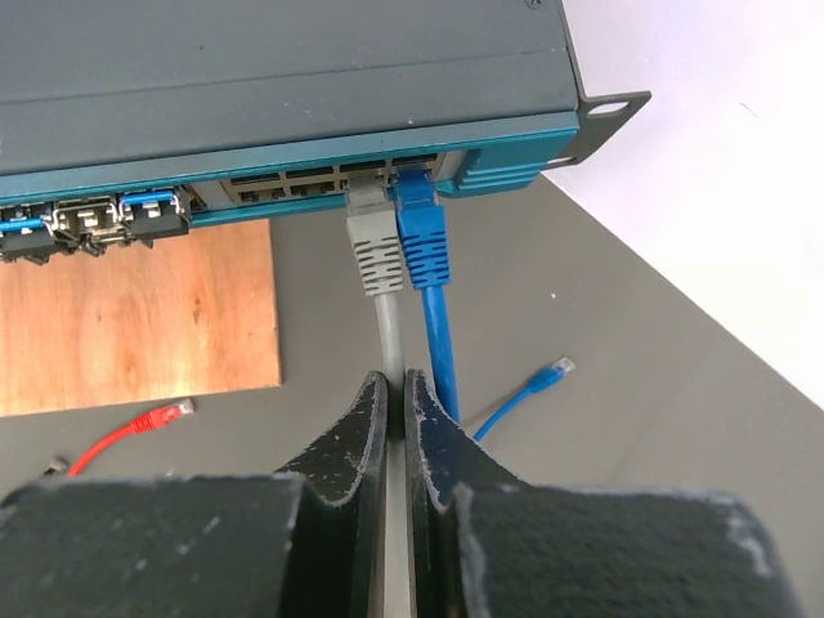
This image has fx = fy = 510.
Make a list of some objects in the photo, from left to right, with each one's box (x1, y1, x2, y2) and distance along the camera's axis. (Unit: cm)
- wooden board: [0, 221, 281, 416]; 39.1 cm
- red ethernet cable: [67, 398, 194, 476]; 37.7 cm
- blue ethernet cable: [395, 170, 460, 422]; 13.9 cm
- blue ethernet cable: [474, 358, 576, 442]; 42.7 cm

